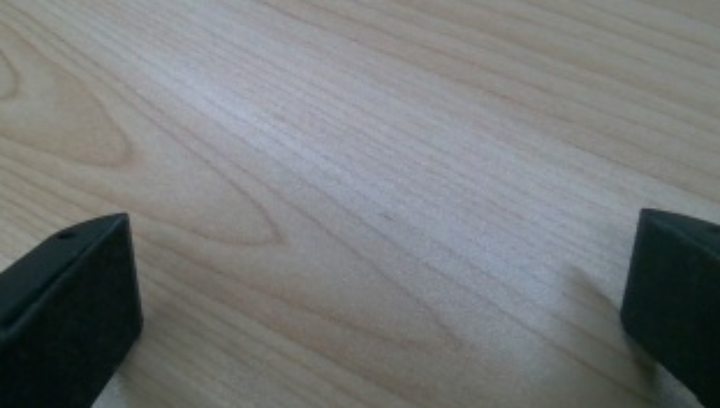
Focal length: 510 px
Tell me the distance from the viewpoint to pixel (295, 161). 0.112 meters
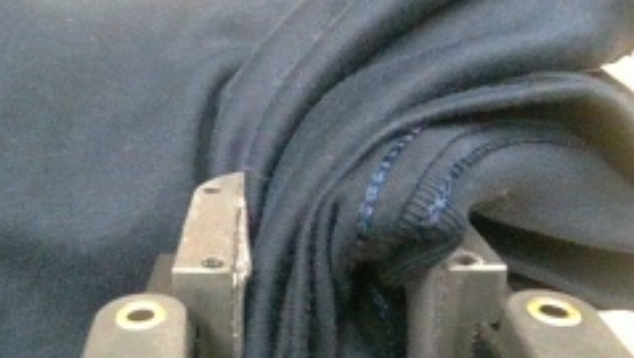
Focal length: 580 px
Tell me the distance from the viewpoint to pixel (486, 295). 0.073 meters
